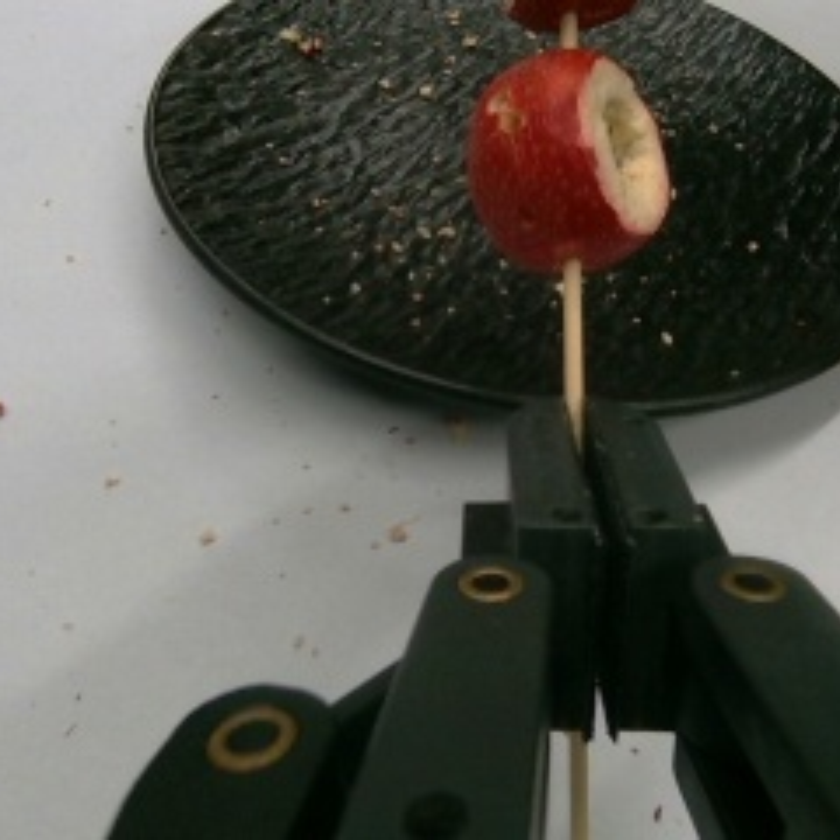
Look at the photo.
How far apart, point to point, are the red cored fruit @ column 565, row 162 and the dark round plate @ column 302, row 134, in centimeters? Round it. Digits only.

15

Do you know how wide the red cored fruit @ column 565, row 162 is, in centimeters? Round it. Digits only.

2

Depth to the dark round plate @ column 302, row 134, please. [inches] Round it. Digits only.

8

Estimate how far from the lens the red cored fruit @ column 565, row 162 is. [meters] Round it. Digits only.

0.08

